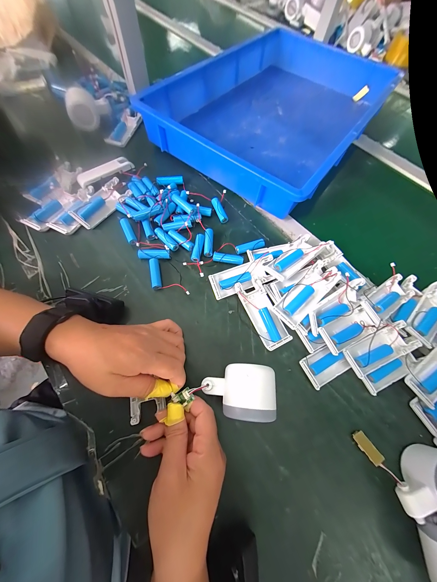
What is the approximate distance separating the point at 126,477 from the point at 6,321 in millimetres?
217

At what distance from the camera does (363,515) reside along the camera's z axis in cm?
22.1

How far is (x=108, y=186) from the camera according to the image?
1.164 ft

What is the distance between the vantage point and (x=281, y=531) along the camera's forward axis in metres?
0.208

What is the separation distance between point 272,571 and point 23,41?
1.075 m

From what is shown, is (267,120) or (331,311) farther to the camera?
(267,120)

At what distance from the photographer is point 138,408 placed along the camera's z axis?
238 mm

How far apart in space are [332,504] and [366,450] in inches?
2.75

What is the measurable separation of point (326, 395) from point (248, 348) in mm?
115

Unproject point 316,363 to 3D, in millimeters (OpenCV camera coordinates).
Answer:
(132, 98, 270)

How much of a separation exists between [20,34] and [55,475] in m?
0.916

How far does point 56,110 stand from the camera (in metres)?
0.498

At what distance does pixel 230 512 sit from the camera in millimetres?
213

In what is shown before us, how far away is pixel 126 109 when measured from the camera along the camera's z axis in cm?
44.0

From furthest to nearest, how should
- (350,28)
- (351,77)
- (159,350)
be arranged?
(350,28)
(351,77)
(159,350)

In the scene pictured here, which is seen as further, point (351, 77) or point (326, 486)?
point (351, 77)

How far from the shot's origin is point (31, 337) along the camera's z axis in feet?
0.649

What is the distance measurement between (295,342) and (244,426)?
0.424 feet

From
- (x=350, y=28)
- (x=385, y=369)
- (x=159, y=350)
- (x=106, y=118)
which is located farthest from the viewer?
(x=350, y=28)

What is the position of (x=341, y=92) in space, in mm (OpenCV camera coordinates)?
(341, -551, 555)

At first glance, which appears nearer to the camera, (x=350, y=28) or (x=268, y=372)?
(x=268, y=372)

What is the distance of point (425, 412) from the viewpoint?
254 millimetres

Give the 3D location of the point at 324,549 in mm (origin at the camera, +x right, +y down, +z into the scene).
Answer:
(108, 265, 205)
